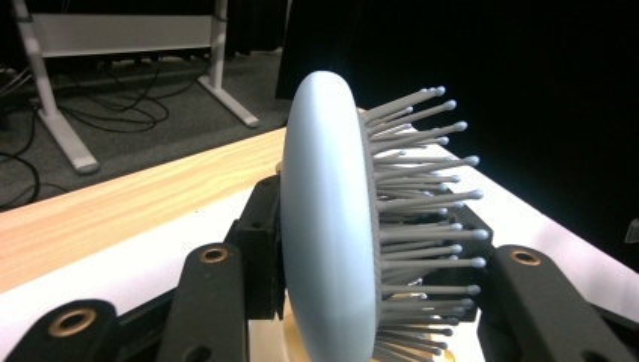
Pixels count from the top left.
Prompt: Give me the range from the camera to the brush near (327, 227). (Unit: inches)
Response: 2.6 in

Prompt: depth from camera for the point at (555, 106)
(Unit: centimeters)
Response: 97.6 cm

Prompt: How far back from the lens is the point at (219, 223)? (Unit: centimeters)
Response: 31.1 cm

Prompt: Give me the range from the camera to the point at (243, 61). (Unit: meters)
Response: 2.130 m

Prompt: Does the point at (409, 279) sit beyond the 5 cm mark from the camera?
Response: yes

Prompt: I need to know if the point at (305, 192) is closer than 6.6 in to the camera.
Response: yes

